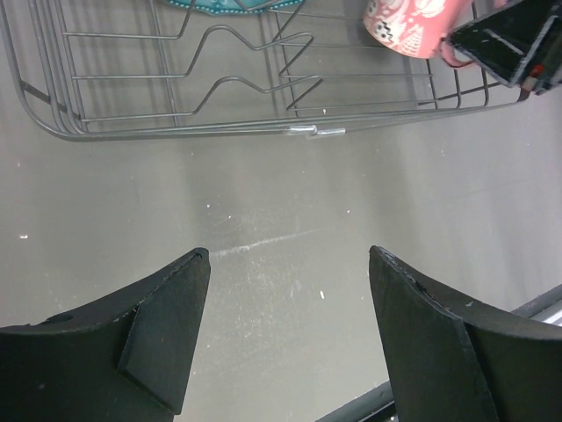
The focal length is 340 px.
**Question:** From which side should air be blown at the pink cup at (413,26) to move it toward the photo's middle, left or right?
**Answer:** right

**Question:** Should the camera swing left or right to carry the pink cup at (413,26) away from the centre of the view?
**Answer:** left

